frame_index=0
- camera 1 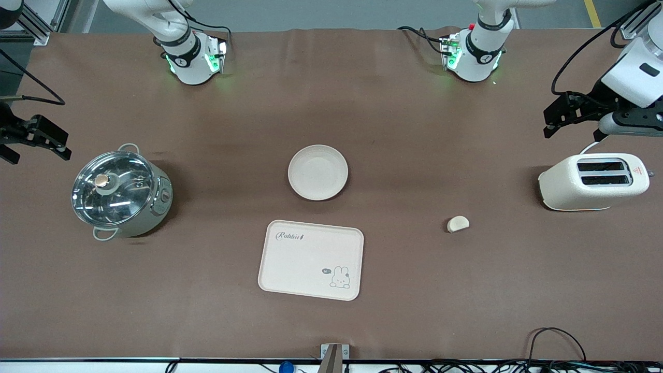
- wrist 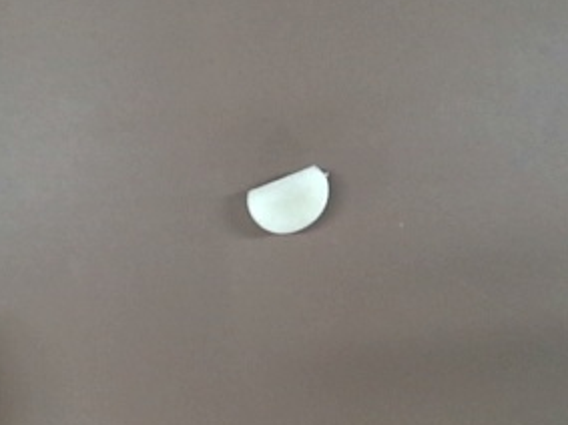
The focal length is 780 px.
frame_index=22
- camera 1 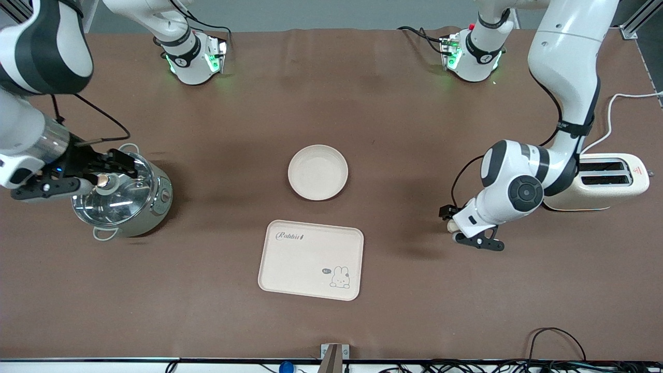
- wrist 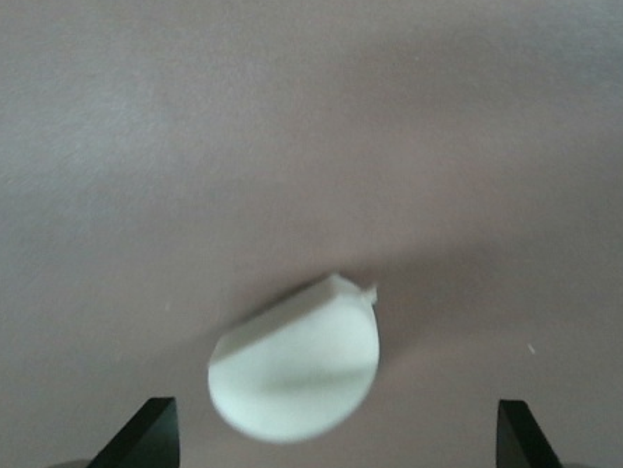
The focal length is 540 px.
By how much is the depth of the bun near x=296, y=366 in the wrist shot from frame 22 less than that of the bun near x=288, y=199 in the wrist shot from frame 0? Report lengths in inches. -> 16 in
